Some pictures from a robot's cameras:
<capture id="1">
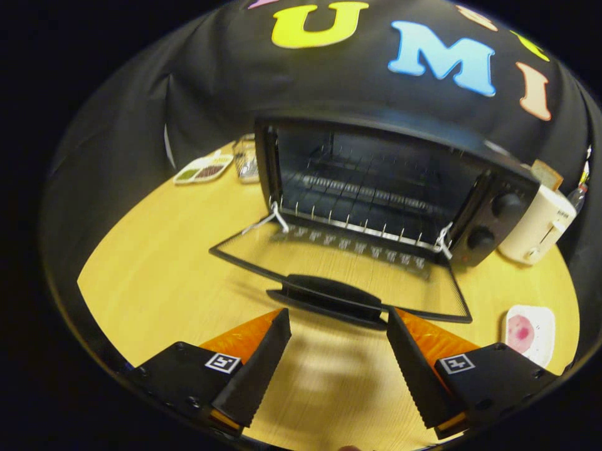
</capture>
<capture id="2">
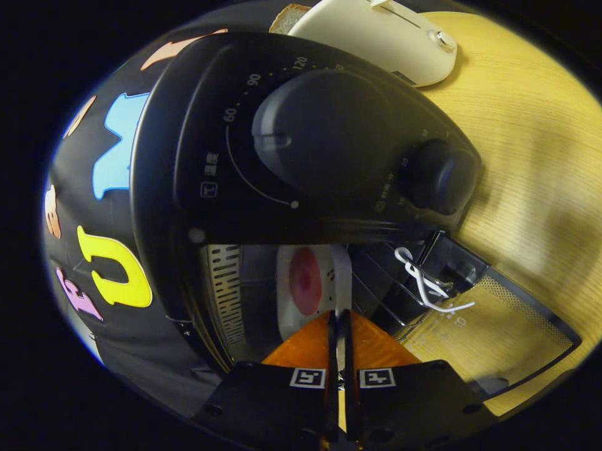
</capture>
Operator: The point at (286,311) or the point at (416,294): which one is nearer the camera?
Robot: The point at (416,294)
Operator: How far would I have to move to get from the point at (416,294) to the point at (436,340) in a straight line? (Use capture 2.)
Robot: 0.073 meters
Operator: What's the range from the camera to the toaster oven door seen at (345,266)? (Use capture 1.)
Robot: 0.274 meters
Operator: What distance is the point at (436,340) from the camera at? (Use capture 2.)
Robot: 0.126 meters
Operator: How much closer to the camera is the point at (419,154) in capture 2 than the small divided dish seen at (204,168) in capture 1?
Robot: 0.452 meters
